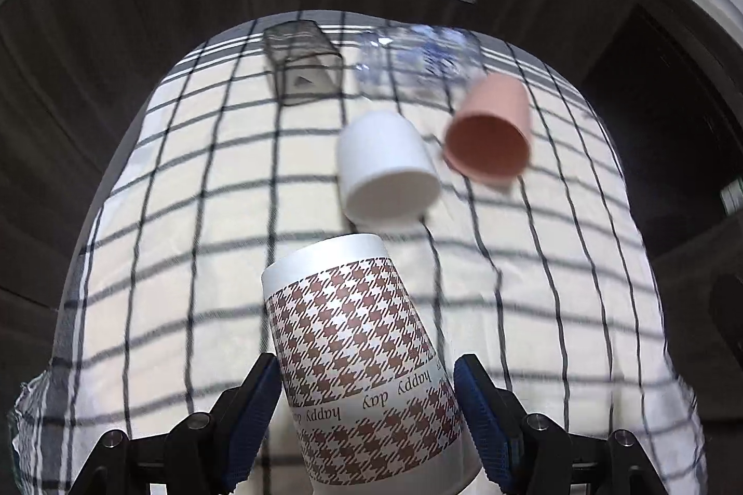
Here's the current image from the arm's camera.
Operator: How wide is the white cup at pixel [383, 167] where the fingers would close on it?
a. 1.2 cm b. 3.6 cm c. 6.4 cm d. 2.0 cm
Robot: c
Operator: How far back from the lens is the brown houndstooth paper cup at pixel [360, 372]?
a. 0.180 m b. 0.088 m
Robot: b
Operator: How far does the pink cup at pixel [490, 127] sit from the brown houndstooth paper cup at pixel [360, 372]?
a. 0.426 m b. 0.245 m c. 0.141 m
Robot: b
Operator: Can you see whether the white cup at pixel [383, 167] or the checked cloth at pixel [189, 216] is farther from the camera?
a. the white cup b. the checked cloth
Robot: b
